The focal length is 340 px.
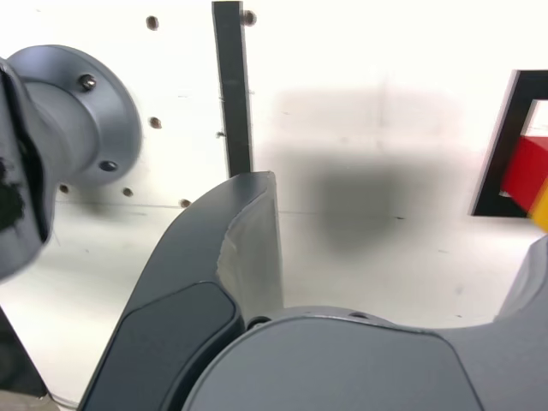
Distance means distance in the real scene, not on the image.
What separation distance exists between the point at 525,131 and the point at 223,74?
0.21 metres

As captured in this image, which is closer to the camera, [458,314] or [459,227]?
[459,227]

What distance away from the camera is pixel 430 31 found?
7.94 inches

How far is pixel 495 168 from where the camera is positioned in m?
0.24

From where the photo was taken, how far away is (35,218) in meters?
0.20

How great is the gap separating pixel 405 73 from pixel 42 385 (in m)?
0.58

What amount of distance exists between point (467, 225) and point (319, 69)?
0.17m

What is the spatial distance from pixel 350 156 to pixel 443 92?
72mm

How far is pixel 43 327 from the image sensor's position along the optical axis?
39.4 cm

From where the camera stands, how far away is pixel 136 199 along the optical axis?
286mm

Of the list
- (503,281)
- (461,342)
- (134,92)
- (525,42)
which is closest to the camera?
(461,342)

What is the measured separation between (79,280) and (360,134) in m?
0.31

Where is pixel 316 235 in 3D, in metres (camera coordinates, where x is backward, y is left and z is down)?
(-0.284, -0.038, 0.025)

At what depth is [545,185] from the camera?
20.1 centimetres

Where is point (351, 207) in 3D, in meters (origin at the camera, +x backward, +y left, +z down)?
(-0.267, -0.064, 0.001)

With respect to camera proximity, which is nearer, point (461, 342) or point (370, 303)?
point (461, 342)

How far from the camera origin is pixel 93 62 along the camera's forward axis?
0.23 m

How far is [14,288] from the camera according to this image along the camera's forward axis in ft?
1.20

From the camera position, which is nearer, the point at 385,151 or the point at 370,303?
the point at 385,151

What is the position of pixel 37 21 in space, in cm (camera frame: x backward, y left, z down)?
(-22.5, 15.9, -12.5)

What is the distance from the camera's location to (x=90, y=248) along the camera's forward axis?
32.2 centimetres

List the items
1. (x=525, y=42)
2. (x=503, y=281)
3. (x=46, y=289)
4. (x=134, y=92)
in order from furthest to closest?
(x=46, y=289) > (x=503, y=281) > (x=134, y=92) > (x=525, y=42)
